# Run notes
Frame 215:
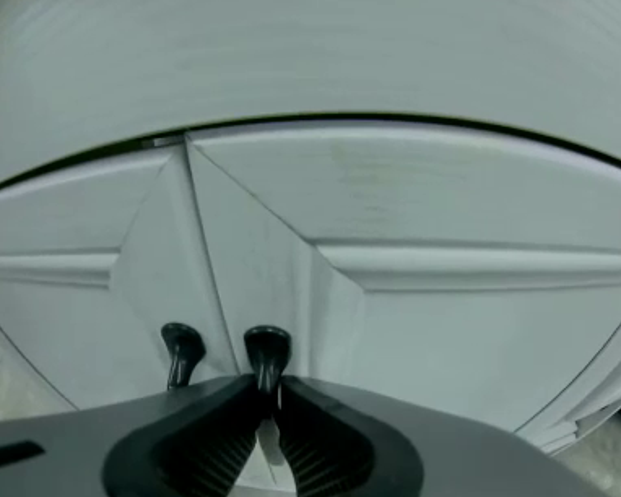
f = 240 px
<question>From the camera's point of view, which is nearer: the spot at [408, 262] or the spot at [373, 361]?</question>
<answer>the spot at [408, 262]</answer>
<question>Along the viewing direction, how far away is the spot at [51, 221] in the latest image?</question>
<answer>approximately 6.0 cm</answer>
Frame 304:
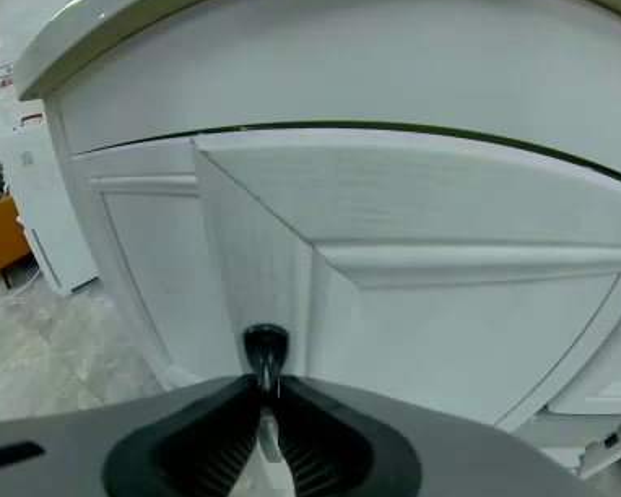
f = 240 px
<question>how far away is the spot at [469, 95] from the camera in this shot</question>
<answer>approximately 10.8 cm</answer>
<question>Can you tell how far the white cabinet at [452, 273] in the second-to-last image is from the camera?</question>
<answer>approximately 9.5 cm</answer>
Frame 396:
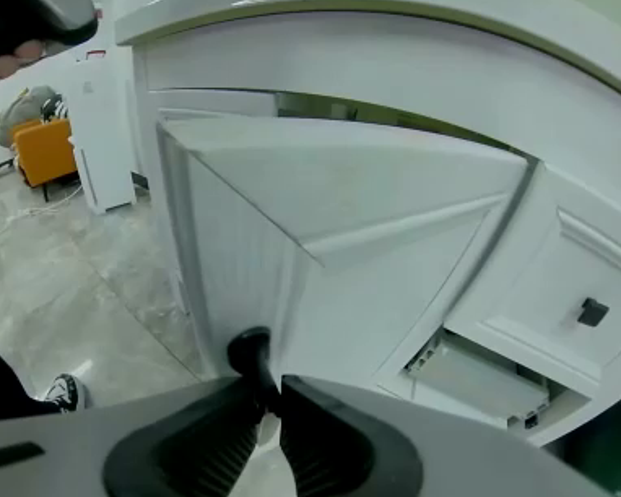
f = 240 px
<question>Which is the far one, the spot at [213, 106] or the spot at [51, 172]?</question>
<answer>the spot at [51, 172]</answer>
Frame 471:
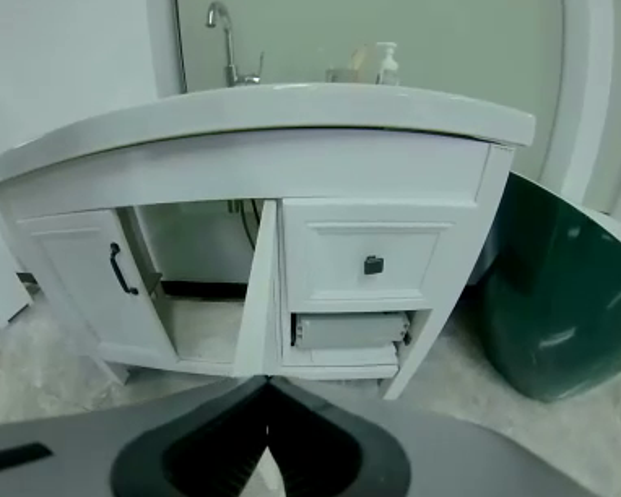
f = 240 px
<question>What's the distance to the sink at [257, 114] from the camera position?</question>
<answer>approximately 26.1 cm</answer>
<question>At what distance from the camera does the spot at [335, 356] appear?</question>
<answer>approximately 59.1 cm</answer>
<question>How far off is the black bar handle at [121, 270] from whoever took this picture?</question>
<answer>approximately 38.5 cm</answer>
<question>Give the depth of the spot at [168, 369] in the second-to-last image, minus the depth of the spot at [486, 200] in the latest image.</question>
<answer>21.9 cm</answer>
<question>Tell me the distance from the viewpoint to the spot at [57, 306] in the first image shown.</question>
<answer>approximately 8.6 cm</answer>
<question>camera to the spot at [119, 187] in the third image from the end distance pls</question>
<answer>approximately 21.5 cm</answer>
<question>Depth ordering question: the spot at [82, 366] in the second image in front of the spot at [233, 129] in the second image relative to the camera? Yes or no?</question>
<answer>no</answer>
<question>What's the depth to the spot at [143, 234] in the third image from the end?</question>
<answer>approximately 24.2 cm</answer>
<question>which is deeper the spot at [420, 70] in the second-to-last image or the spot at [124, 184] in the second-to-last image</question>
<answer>the spot at [124, 184] in the second-to-last image</answer>
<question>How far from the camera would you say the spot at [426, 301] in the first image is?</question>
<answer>approximately 10.4 cm</answer>
